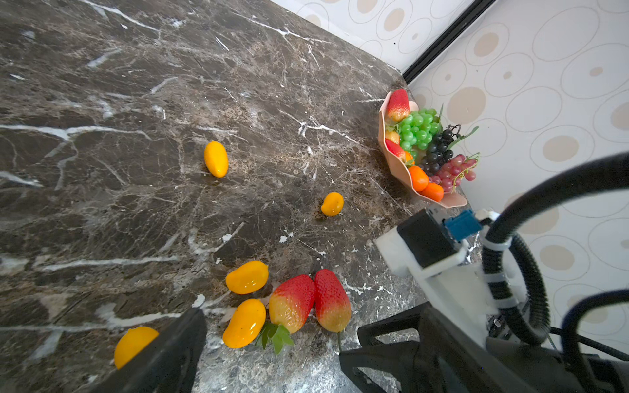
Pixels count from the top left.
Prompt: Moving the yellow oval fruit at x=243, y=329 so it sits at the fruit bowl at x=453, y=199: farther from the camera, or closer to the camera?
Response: farther

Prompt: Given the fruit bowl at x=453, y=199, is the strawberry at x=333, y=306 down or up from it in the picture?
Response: down

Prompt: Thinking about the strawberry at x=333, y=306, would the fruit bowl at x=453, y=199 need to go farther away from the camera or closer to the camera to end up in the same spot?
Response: closer

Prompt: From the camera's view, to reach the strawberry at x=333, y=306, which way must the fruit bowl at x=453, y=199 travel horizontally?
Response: left

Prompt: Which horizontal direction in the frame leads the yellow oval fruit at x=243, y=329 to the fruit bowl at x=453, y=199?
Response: right

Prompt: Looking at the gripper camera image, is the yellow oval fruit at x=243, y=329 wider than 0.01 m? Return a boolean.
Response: true

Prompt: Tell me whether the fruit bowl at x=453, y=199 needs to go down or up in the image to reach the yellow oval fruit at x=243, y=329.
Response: down

